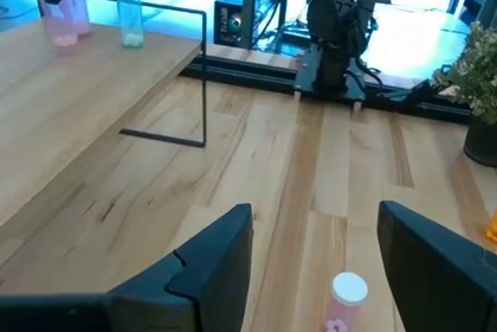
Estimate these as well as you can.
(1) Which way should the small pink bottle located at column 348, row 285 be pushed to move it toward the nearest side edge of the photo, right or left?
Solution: Right.
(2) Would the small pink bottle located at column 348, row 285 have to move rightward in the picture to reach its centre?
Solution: No.
